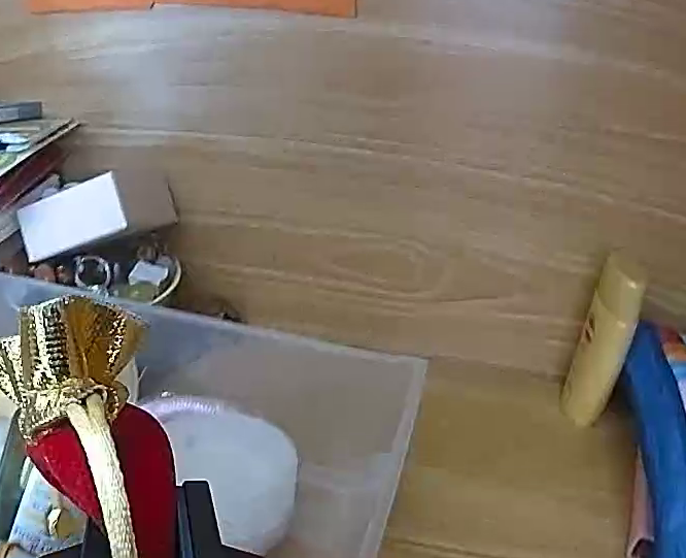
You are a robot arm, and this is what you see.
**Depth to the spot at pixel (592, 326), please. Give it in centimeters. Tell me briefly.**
The estimated depth of the spot at pixel (592, 326) from the camera is 36.5 cm.

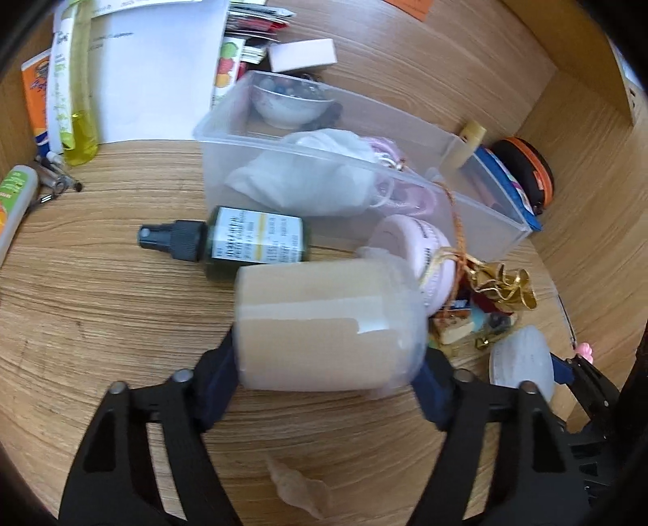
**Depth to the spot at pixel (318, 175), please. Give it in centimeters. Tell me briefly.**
The estimated depth of the spot at pixel (318, 175) from the camera is 12.3 cm.

